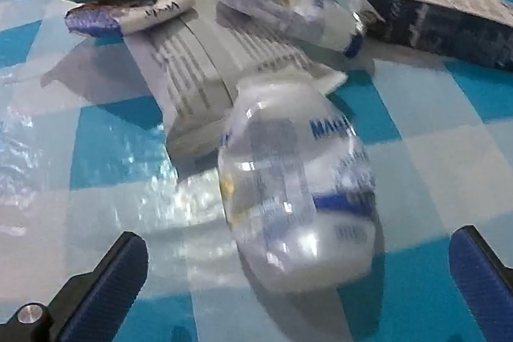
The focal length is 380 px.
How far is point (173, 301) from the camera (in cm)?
12.8
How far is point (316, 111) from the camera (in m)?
0.155
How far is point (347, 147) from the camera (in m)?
0.152
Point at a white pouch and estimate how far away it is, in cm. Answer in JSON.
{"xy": [294, 166], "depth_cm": 14.5}
